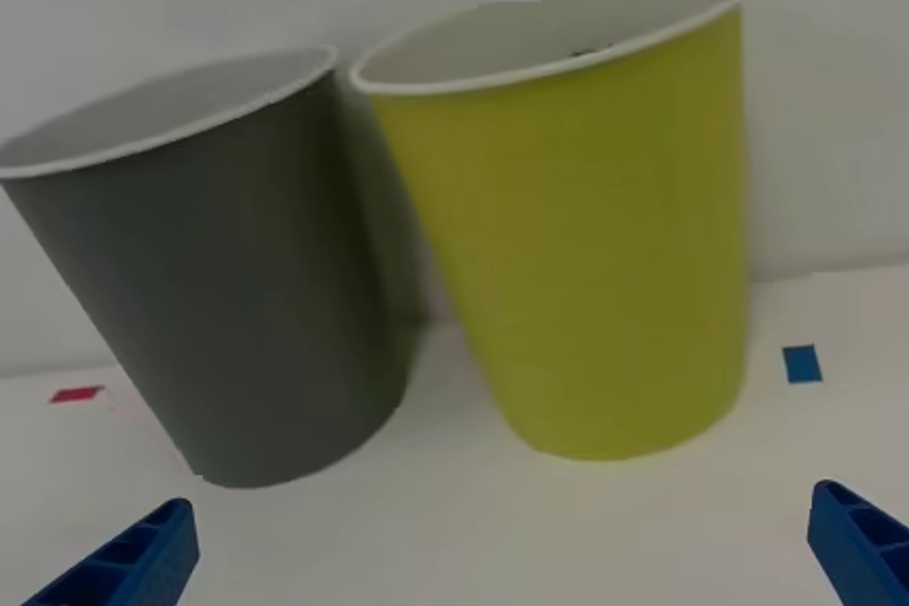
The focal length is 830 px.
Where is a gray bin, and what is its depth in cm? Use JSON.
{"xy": [223, 273], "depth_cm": 43.1}
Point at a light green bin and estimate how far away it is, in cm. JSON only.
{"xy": [605, 229], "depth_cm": 38.3}
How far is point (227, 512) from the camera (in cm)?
50.1
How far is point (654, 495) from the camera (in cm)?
43.3
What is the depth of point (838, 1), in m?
0.489
